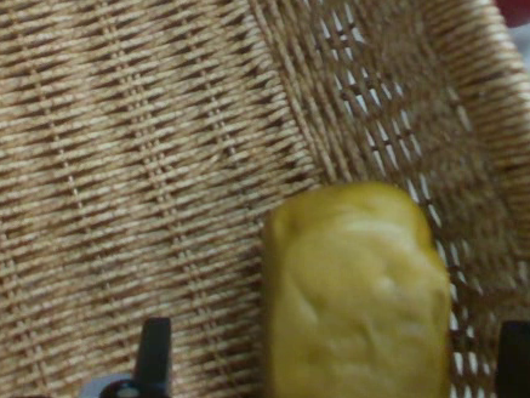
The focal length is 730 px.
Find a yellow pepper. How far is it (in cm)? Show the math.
Pixel: (360, 312)
Edges: (263, 323), (449, 317)
Apparent size = sqrt((449 - 263)**2 + (323 - 317)**2) = 186 px
Real size ~ 5.1 cm
Distance from the camera = focal length * real size / apparent size = 730 * 5.1 / 186 = 20.0 cm
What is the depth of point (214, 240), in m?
0.256
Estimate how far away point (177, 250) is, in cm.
25.4
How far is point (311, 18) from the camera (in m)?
0.262
